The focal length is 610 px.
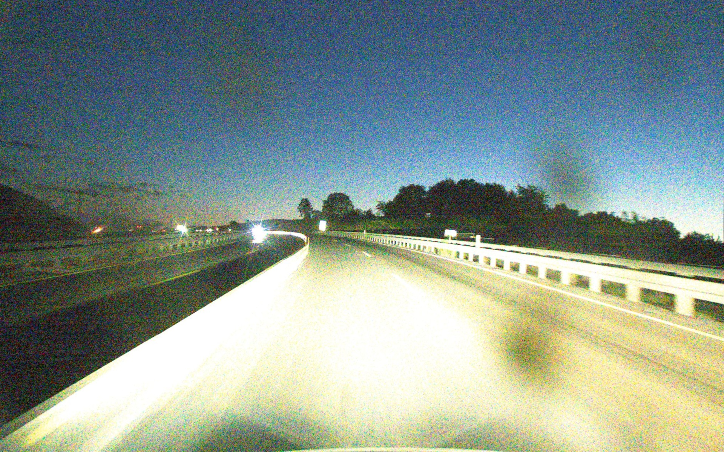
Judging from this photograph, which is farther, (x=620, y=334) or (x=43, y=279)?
(x=43, y=279)

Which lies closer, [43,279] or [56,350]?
[56,350]

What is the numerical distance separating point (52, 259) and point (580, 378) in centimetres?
1649

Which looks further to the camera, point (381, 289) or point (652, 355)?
point (381, 289)

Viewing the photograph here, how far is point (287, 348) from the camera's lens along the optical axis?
24.7ft

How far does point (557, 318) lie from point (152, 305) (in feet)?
24.0

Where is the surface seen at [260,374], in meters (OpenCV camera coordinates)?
(-1.08, 1.47, 6.15)

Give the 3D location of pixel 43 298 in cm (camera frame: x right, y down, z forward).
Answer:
(-656, 147, 1232)

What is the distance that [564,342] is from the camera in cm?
826

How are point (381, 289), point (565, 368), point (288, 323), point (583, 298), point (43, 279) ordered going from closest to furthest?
point (565, 368)
point (288, 323)
point (583, 298)
point (381, 289)
point (43, 279)

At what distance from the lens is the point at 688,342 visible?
26.8 feet

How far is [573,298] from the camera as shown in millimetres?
13256

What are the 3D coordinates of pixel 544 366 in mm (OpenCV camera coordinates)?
(1954, 1527, 6744)

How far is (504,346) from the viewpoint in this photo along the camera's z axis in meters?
7.80

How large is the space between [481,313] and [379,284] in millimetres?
5290

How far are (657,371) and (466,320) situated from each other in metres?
3.88

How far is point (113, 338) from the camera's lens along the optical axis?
8.05 metres

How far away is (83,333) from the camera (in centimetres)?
841

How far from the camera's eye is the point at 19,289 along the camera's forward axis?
14018mm

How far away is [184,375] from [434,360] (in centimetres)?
278

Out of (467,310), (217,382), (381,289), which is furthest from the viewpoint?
(381,289)

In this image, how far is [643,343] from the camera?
8.11 meters

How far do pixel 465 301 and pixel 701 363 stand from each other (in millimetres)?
5944
